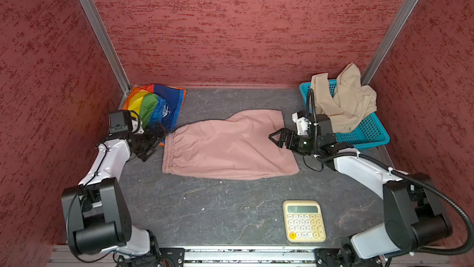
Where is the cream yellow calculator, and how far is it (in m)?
(303, 220), 0.821 m
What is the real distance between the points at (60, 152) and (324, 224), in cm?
89.5
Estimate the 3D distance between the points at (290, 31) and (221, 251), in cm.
86.7
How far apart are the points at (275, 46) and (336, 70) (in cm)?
34.6
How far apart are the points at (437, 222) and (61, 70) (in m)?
1.062
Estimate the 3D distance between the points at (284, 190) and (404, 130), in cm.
54.0
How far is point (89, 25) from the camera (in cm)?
97.9
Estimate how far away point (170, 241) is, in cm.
79.2
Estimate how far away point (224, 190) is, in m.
0.906
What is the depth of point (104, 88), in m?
1.081
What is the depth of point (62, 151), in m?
0.802
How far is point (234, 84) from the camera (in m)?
1.279
